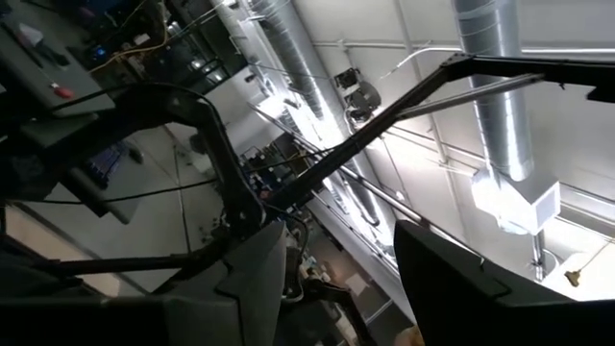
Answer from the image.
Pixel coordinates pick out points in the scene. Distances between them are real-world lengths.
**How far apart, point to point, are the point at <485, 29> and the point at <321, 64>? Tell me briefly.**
Straight-line distance, the point at <485, 29> to the point at <321, 64>: 3.103m.

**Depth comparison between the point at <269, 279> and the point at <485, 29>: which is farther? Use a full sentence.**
Looking at the point at <269, 279> and the point at <485, 29>, the one further back is the point at <485, 29>.

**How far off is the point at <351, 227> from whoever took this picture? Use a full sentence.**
The estimated depth of the point at <351, 227> from the camera is 5.797m.

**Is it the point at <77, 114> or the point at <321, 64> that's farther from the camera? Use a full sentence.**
Comparing the point at <321, 64> and the point at <77, 114>, the more distant object is the point at <321, 64>.

